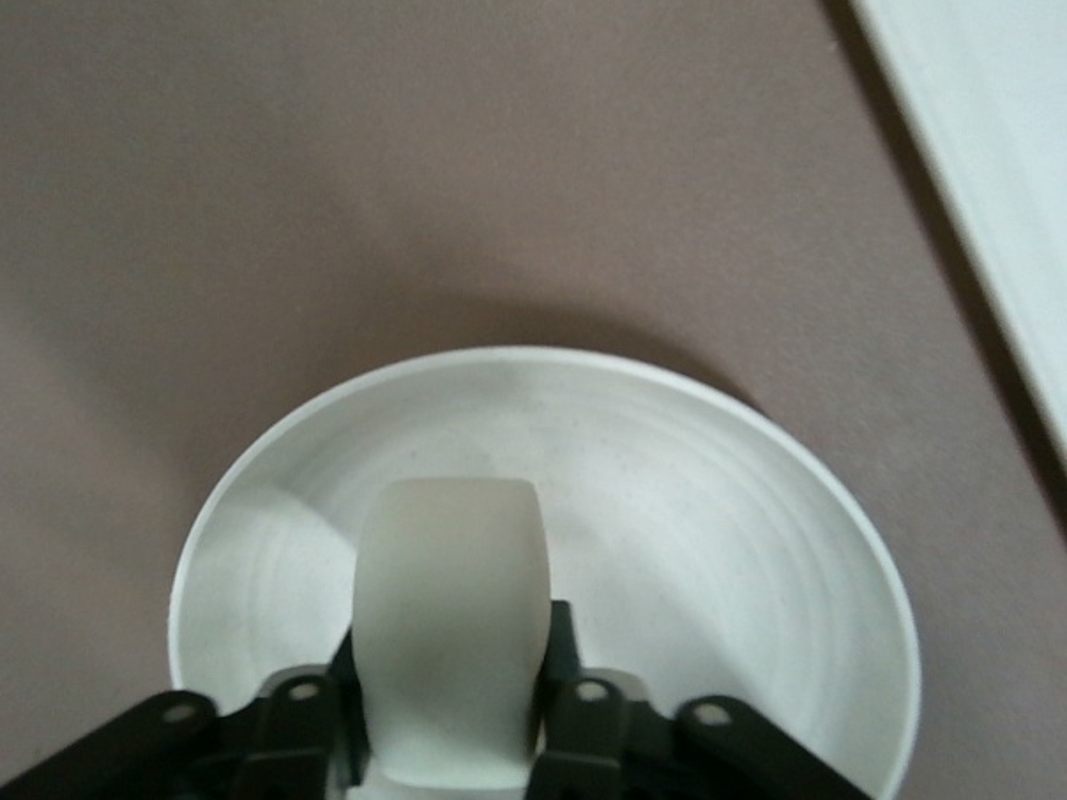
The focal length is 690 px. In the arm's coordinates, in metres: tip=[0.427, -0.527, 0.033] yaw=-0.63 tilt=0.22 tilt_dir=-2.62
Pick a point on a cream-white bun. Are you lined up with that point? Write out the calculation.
Cream-white bun: pixel (451, 620)
Where the gripper would land: (464, 665)
Offset right in the image: about 0.004 m
Offset up in the image: about 0.035 m
Image right, in the arm's axes = (cos(yaw), sin(yaw)) = (cos(-0.63), sin(-0.63)) = (0.808, -0.589)
Image up, in the arm's axes = (-sin(yaw), cos(yaw)) = (0.589, 0.808)
Move = offset right * image right + offset up * image up = 0.004 * (0.808, -0.589) + 0.035 * (0.589, 0.808) = (0.024, 0.026) m
Target = tip + move = (0.427, -0.527) + (0.024, 0.026) = (0.451, -0.501) m
Distance to move = sqrt(0.024^2 + 0.026^2) = 0.035 m
Lined up (within 0.02 m)? 0.035 >= 0.02, so no
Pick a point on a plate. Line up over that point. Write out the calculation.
Plate: pixel (716, 505)
Where the gripper would land: (464, 665)
Offset right in the image: about 0.063 m
Offset up in the image: about 0.031 m
Image right, in the arm's axes = (cos(yaw), sin(yaw)) = (cos(-0.63), sin(-0.63)) = (0.808, -0.589)
Image up, in the arm's axes = (-sin(yaw), cos(yaw)) = (0.589, 0.808)
Move = offset right * image right + offset up * image up = 0.063 * (0.808, -0.589) + 0.031 * (0.589, 0.808) = (0.069, -0.012) m
Target = tip + move = (0.427, -0.527) + (0.069, -0.012) = (0.496, -0.539) m
Distance to move = sqrt(0.069^2 + (-0.012)^2) = 0.070 m
Lined up before moving (within 0.02 m)? 0.070 >= 0.02, so no
